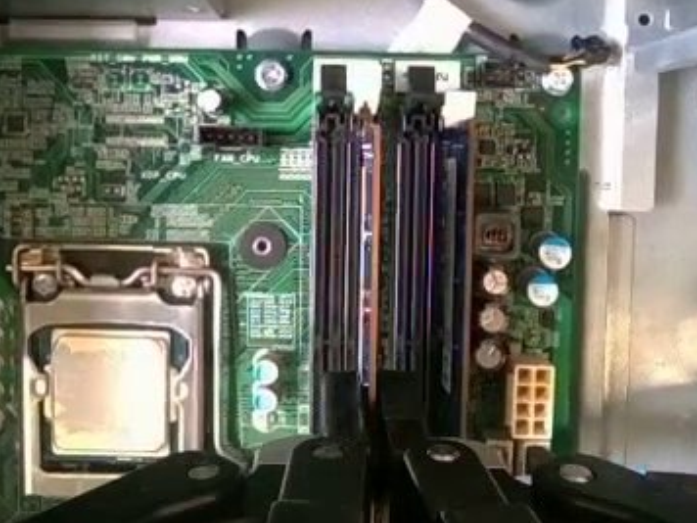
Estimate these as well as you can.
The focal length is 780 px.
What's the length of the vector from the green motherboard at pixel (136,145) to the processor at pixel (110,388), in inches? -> ~2.4 inches
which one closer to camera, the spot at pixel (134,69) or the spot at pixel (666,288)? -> The spot at pixel (134,69)
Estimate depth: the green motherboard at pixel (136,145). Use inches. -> ~7.6 inches
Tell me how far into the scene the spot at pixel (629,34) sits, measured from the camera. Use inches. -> ~7.8 inches
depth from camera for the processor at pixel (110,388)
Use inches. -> ~7.7 inches
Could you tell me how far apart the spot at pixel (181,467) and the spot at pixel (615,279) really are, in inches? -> ~5.8 inches
